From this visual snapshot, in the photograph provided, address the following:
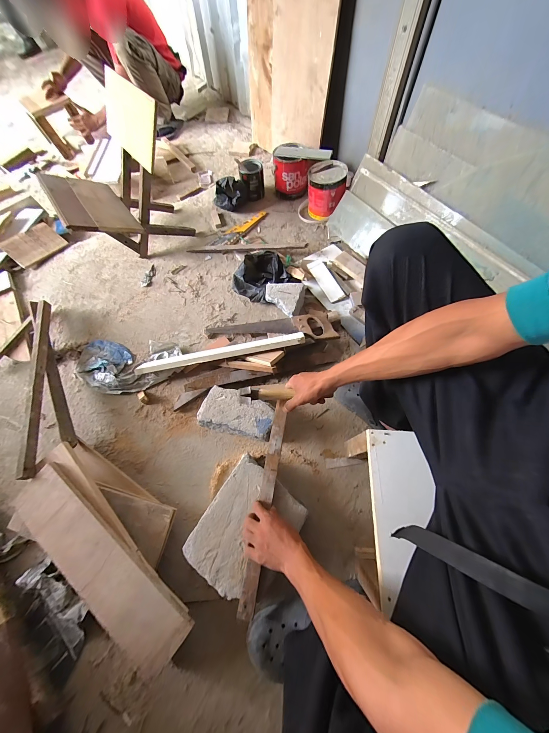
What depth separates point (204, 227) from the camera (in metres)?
1.108

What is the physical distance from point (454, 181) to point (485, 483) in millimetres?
885

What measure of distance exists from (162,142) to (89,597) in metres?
1.927

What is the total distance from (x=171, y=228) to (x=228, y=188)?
0.314m

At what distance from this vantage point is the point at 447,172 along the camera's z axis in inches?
30.36

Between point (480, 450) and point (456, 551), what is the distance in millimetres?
122

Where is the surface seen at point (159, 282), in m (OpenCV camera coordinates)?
(-0.451, -0.329, 1.000)

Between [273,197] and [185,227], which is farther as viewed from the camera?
[273,197]

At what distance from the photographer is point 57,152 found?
4.871 feet

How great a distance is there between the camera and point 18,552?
0.655 metres

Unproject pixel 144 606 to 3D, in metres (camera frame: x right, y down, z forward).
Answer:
(-0.254, 0.470, 0.515)

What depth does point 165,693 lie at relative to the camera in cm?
53.8

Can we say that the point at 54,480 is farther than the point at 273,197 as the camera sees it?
No

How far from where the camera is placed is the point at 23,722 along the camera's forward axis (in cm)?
50.4

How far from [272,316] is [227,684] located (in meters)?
0.904

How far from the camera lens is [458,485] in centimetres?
33.6

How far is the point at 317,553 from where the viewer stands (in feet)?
1.998

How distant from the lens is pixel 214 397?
2.344 ft

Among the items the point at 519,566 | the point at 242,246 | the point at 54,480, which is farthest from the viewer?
the point at 242,246

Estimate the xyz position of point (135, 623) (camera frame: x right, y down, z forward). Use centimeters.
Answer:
(-27.0, 50.0, 51.1)

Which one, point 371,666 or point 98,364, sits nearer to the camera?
point 371,666

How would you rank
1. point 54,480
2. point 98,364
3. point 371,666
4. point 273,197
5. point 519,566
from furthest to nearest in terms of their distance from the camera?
point 273,197, point 98,364, point 54,480, point 519,566, point 371,666

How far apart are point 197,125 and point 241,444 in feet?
6.242
